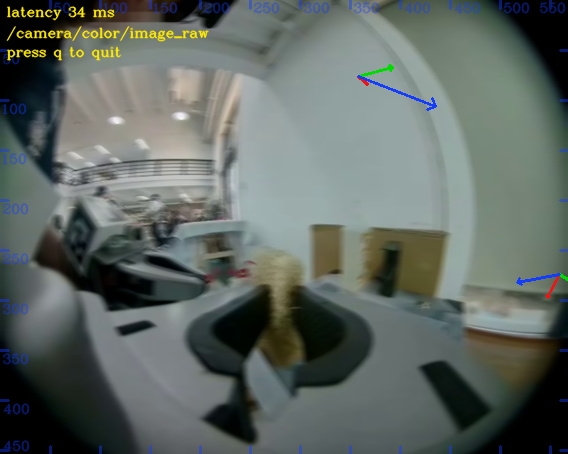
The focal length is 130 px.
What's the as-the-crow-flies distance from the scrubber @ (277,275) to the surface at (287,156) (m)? 0.98
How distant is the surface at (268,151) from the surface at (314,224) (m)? 0.86
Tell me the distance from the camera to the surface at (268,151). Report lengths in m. 1.16
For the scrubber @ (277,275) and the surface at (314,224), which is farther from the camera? surface at (314,224)
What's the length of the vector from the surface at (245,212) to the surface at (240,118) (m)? 1.65
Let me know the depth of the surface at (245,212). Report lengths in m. 1.81
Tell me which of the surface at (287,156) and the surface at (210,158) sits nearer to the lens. surface at (287,156)
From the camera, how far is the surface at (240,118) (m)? 1.89
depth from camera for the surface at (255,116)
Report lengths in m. 1.40
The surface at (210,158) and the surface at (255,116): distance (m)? 4.80
